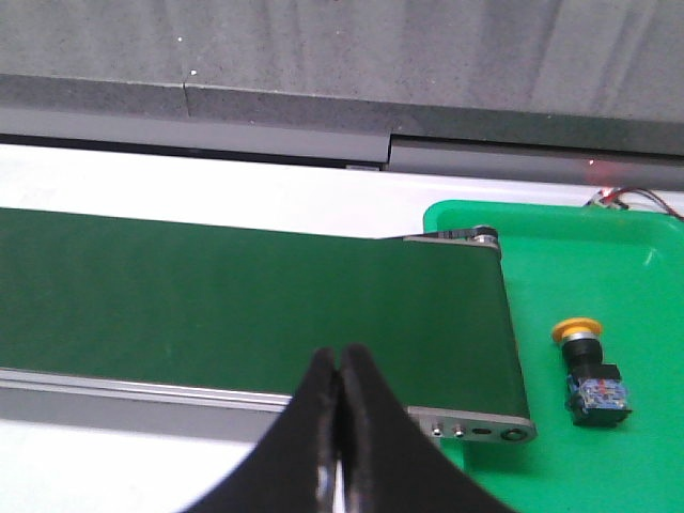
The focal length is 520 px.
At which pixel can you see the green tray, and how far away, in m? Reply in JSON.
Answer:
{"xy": [631, 277], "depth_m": 0.507}

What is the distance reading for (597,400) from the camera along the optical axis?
0.376 m

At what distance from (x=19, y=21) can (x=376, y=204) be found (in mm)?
493

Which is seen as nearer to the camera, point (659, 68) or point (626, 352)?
point (626, 352)

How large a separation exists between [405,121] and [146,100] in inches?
10.79

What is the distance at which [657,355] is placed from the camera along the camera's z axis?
0.444 m

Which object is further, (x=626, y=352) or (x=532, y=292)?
(x=532, y=292)

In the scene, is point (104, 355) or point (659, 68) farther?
point (659, 68)

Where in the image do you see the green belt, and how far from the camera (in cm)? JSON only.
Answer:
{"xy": [246, 305], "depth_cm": 37.7}

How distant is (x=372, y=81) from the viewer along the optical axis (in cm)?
57.0

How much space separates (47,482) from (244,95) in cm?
38.0

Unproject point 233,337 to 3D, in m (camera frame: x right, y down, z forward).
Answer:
(-0.071, 0.063, 0.356)

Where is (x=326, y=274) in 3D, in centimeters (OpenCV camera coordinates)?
(-0.9, 2.3, 40.1)

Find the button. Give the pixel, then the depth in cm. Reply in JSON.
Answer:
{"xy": [592, 372], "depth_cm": 39.0}

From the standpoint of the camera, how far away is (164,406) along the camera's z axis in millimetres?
392

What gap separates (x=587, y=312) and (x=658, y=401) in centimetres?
9.1

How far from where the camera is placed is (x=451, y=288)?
397 mm

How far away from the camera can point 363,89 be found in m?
0.557

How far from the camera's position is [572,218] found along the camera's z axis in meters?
0.520

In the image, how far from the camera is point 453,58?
2.038 feet
